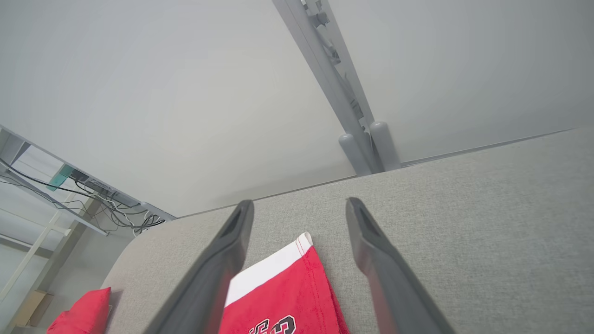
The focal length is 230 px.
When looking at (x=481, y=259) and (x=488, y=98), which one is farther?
(x=488, y=98)

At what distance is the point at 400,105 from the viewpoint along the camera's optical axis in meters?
0.44

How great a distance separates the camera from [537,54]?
12.61 inches

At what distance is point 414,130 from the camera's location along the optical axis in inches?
19.05

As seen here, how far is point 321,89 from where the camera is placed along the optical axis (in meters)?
0.45

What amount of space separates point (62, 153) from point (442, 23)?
3.435ft

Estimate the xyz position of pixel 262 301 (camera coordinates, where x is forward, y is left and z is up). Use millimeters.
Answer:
(259, 38, -155)

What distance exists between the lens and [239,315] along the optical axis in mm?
261

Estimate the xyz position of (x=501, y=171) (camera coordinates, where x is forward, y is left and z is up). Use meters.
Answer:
(0.230, -0.212, -0.005)

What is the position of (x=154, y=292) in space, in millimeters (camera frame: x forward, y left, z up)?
(364, 231, -207)

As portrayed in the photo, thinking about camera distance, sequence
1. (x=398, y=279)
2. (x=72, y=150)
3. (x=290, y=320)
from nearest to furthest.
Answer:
(x=398, y=279), (x=290, y=320), (x=72, y=150)

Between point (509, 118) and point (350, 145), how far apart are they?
0.995 feet

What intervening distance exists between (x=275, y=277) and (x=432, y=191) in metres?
0.21

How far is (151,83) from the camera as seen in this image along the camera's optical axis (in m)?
0.48

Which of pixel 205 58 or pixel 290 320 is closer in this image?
pixel 290 320

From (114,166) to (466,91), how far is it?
0.96 meters

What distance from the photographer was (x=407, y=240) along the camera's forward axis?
23.4 centimetres

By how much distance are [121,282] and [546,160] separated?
2.207 ft

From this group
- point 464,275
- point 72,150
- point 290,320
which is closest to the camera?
point 464,275

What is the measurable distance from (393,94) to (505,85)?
177mm

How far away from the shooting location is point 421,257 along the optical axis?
0.22m

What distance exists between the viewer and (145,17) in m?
0.39

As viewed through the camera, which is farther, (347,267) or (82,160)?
(82,160)
